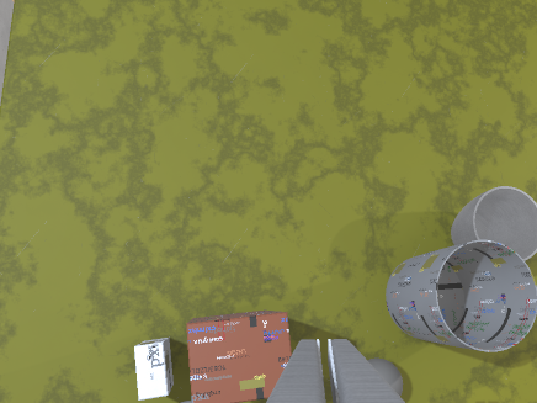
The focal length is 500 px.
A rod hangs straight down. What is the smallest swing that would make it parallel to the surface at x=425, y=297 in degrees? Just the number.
0

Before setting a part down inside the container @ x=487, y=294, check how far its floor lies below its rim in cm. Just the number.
10.2

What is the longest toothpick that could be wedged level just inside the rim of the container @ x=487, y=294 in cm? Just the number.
7.6

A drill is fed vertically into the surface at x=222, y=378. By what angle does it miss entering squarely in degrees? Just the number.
0

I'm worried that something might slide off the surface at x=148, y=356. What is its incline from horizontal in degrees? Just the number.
0

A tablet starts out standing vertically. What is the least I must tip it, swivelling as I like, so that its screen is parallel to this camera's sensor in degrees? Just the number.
77

